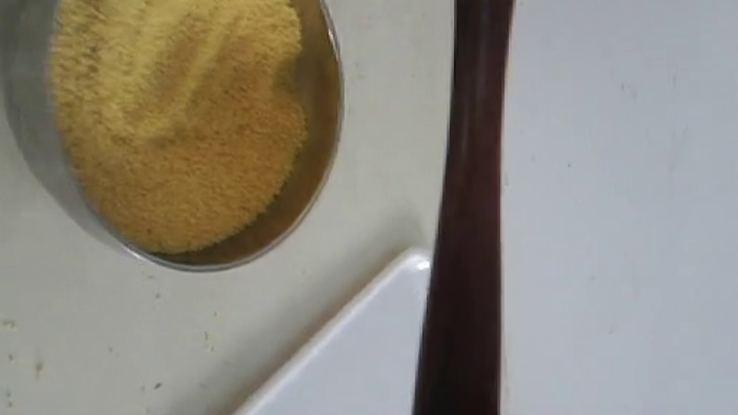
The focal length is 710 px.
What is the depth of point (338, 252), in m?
0.451
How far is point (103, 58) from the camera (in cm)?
25.0
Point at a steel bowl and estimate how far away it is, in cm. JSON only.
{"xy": [30, 108], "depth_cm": 22.6}
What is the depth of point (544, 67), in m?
0.544
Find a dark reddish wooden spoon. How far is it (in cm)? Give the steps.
Location: (456, 401)
Opposite edges: (431, 277), (501, 282)
Size in the image = √((501 − 431)² + (282 − 277)²) = 70 px
Actual size ≈ 1.1 cm
Distance from the camera = focal length × actual size ÷ size in the image = 710 × 1.1 ÷ 70 = 11.2 cm
